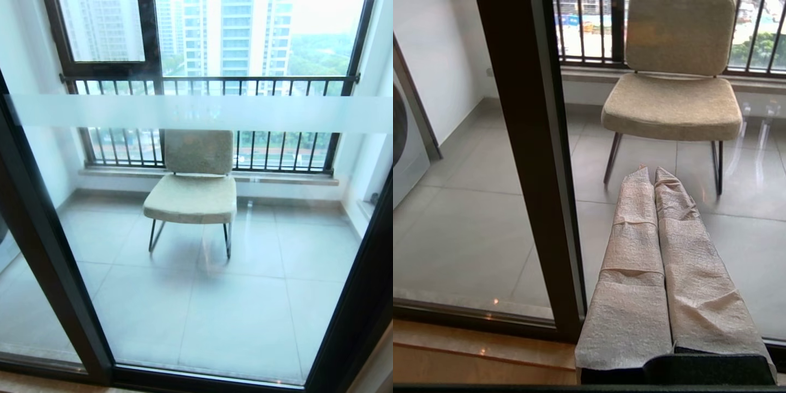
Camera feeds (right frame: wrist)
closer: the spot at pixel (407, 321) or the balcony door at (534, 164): the balcony door at (534, 164)
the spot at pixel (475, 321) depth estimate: 1.28 metres
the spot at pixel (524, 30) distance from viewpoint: 0.57 metres
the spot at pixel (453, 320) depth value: 1.30 metres
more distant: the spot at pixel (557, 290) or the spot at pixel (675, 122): the spot at pixel (675, 122)
